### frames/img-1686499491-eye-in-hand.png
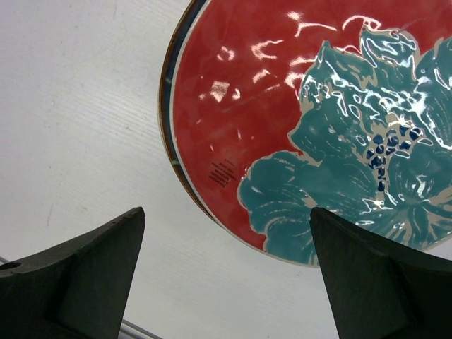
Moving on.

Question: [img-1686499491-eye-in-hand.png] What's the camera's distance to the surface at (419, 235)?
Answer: Roughly 0.181 metres

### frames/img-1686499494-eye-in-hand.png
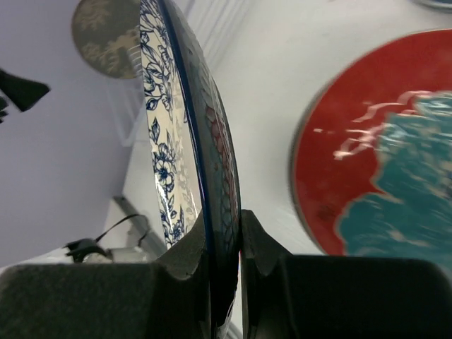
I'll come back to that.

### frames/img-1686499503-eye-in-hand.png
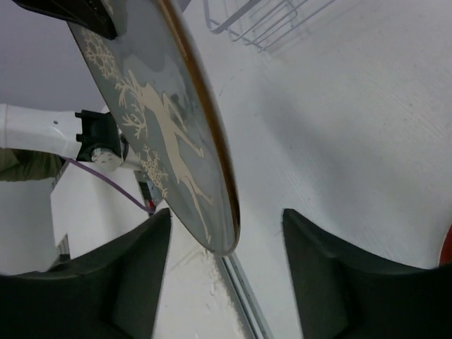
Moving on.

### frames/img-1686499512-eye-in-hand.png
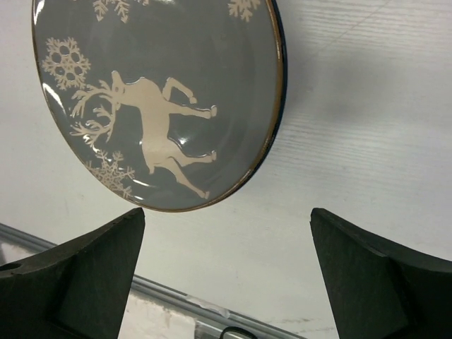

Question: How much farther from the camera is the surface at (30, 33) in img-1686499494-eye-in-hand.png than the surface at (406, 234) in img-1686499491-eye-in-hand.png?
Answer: 0.480 metres

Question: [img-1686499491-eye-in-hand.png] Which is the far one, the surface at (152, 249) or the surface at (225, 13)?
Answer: The surface at (152, 249)

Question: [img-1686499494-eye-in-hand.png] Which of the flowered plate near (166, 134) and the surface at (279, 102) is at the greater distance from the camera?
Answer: The surface at (279, 102)

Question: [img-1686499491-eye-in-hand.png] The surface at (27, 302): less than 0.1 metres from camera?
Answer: Yes

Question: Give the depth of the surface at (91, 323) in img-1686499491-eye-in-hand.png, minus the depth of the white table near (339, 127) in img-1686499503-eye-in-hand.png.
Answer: -0.251 metres

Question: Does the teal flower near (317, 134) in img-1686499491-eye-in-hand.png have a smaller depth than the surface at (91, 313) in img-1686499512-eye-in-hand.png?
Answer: No

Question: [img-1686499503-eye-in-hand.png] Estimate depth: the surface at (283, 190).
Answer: Roughly 0.381 metres

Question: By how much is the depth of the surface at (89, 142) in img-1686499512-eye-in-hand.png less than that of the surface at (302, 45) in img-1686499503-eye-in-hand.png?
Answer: 0.143 metres

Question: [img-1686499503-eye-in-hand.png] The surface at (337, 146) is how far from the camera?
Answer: Roughly 0.341 metres

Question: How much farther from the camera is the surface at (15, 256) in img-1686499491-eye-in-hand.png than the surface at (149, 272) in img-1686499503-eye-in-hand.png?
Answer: 0.220 metres

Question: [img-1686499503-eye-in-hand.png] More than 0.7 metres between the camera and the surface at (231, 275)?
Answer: No

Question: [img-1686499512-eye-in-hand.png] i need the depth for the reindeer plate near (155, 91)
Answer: Roughly 0.219 metres

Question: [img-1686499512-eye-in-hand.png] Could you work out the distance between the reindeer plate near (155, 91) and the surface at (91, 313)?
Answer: Roughly 0.168 metres

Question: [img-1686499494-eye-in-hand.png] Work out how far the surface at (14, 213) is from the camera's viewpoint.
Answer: Roughly 0.759 metres

